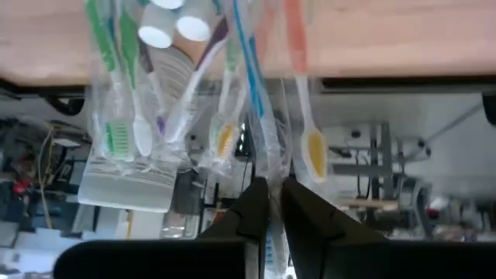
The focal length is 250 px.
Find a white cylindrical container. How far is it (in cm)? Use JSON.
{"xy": [156, 32], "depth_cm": 16.7}
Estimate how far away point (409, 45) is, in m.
0.284
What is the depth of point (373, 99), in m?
2.041
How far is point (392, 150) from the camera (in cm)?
276.6
